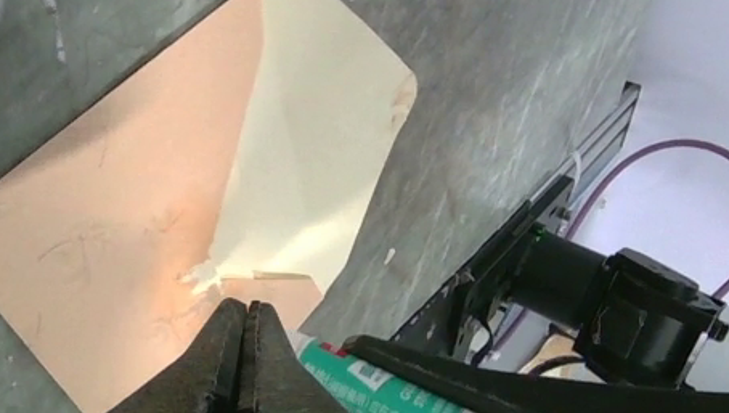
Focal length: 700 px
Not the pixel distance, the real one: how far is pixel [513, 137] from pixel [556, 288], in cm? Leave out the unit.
13.7

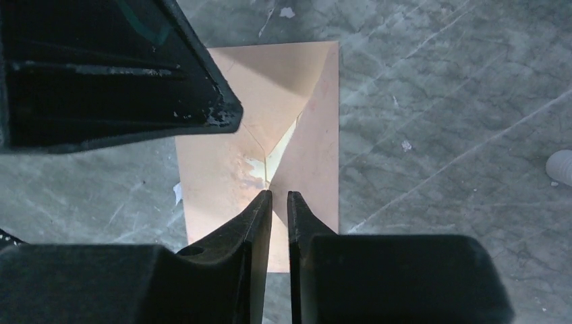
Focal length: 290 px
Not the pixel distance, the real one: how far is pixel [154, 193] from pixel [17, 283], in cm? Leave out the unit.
20.0

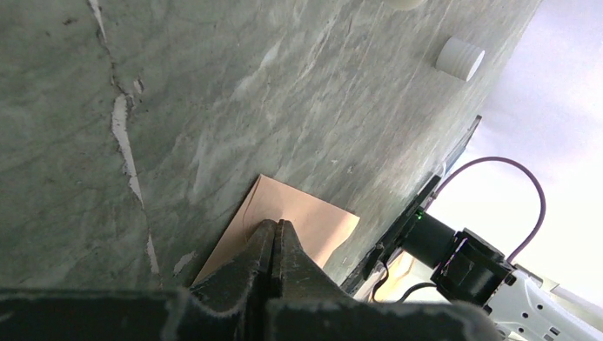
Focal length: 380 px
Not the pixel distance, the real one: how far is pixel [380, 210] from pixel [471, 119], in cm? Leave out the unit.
33.3

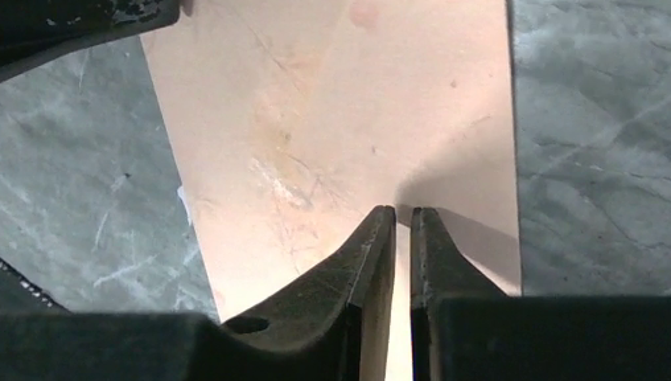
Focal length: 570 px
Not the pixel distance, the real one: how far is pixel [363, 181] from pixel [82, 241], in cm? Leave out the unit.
14.7

